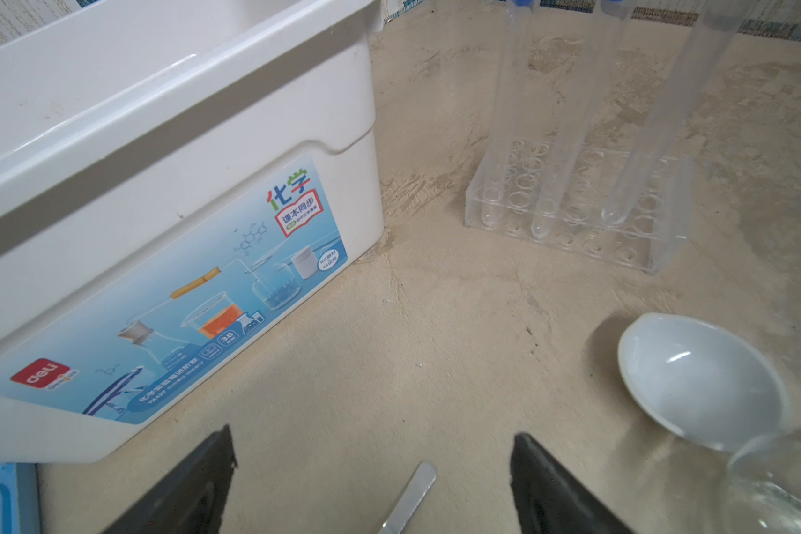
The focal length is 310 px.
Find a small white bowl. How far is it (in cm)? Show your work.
Location: (699, 377)
Endpoints: (678, 435), (729, 332)
Apparent span = √((729 - 678)² + (435 - 332)²) = 115 px
Real span ≈ 5.8 cm
Depth = focal length × real span / apparent span = 310 × 5.8 / 115 = 15.6 cm
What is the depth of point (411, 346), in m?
0.221
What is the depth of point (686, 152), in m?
0.264
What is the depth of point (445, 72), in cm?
41.5
